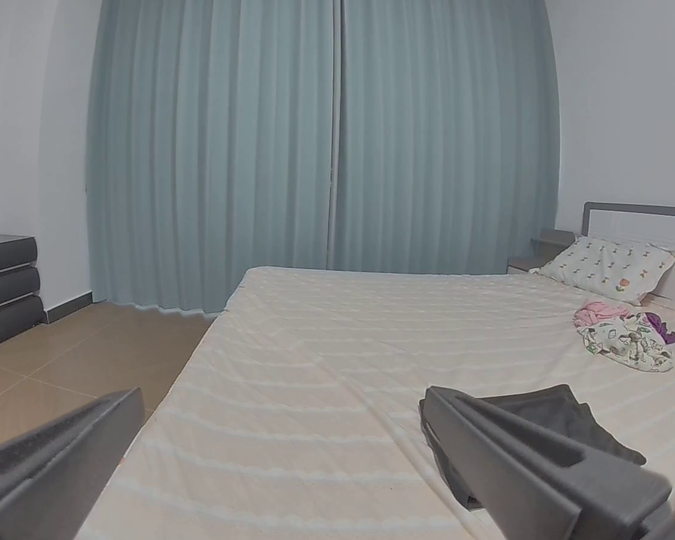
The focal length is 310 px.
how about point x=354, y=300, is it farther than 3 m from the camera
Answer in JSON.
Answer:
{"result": false}
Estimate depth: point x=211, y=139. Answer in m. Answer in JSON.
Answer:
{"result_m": 1.72}
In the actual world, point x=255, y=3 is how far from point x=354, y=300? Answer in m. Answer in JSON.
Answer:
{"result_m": 1.93}
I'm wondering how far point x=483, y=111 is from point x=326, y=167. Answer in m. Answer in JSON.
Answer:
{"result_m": 1.12}
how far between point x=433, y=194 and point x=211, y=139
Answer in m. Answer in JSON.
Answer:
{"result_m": 1.43}
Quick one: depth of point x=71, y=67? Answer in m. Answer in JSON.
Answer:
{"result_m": 1.28}
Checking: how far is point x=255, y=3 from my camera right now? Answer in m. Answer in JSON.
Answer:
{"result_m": 1.54}
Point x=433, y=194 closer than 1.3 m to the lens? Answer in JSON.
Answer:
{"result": false}
